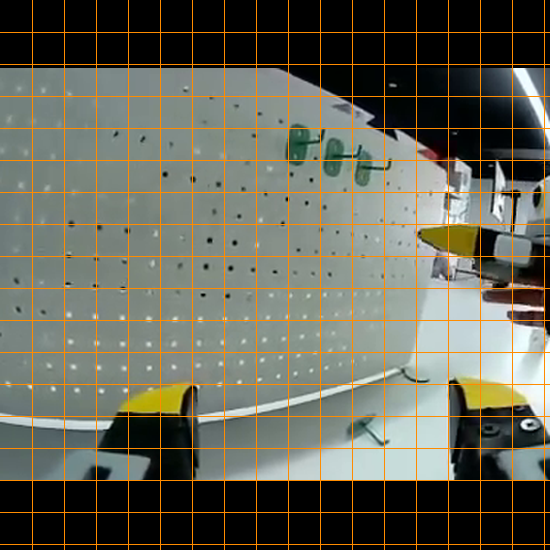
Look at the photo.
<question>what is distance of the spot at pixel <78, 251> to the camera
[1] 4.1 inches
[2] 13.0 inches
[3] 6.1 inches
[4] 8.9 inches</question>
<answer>4</answer>
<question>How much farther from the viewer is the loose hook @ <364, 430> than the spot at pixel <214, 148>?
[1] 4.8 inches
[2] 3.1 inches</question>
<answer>2</answer>
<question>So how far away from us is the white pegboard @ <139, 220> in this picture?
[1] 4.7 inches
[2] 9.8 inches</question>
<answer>2</answer>
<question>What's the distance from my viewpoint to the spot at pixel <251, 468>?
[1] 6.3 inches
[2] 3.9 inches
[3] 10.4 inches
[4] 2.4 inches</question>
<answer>3</answer>
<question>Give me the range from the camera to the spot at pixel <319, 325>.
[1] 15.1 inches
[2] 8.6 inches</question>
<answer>1</answer>
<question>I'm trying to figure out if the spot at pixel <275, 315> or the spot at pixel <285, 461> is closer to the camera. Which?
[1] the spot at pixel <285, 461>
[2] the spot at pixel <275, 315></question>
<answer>1</answer>
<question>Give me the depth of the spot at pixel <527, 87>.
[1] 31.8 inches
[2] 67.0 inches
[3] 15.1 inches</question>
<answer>2</answer>
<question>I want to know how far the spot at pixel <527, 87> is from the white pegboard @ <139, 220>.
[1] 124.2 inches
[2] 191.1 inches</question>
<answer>1</answer>
